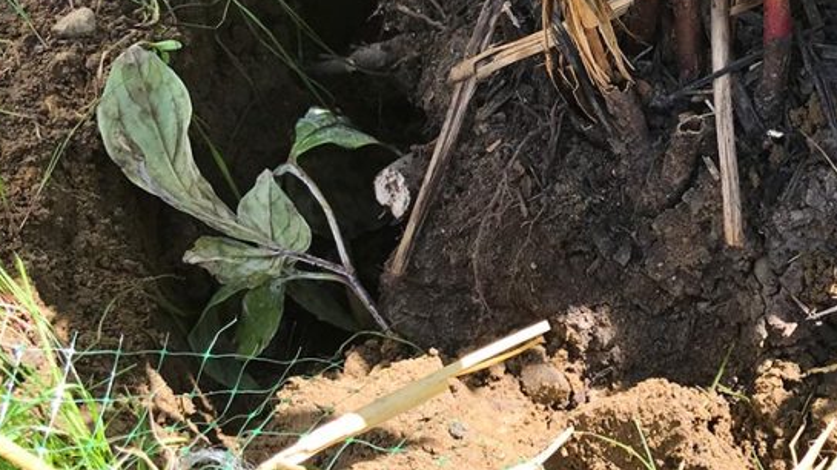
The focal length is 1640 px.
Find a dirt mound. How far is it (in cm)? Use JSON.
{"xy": [665, 228], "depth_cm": 73.5}
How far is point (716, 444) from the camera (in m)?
0.700
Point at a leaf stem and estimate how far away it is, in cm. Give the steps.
Pixel: (338, 243)
Edge pixels: (289, 163), (386, 332)
Apparent size = sqrt((386 - 289)**2 + (332 - 163)**2) = 195 px
Physical size ~ 9.2 cm
Depth = focal length * physical size / apparent size = 1640 * 9.2 / 195 = 77.4 cm
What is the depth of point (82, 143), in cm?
76.4
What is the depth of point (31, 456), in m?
0.649
